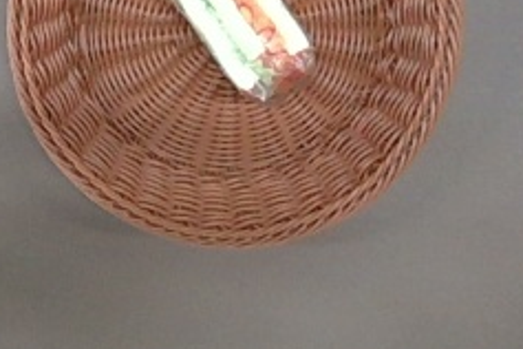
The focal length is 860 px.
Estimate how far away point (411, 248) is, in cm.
63.9
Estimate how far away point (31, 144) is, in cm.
63.0
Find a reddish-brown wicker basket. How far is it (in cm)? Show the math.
Position in the image: (129, 100)
Edges: (9, 20), (460, 20)
Apparent span = 460 - 9 = 451 px
Actual span ≈ 29.0 cm
Depth = focal length · actual span / apparent span = 860 · 29.0 / 451 = 55.3 cm
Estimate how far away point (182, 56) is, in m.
0.602
